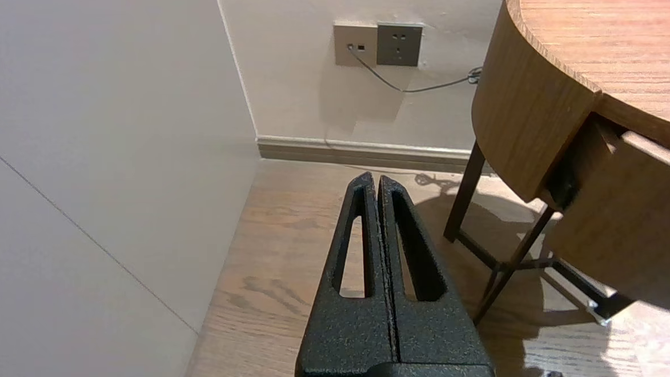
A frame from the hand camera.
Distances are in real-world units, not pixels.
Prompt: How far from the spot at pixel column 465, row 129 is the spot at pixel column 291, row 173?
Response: approximately 0.458m

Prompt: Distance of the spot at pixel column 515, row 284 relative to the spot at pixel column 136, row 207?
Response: approximately 0.763m

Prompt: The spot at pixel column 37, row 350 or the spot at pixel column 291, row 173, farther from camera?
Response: the spot at pixel column 291, row 173

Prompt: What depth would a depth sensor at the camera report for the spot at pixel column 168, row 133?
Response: approximately 0.614m

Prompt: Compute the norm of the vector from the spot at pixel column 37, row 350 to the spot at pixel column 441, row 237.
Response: approximately 0.758m

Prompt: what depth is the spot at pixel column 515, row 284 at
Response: approximately 0.809m

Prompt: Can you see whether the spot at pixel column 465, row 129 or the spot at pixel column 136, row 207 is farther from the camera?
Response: the spot at pixel column 465, row 129

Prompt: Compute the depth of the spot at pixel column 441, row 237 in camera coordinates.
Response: approximately 0.888m

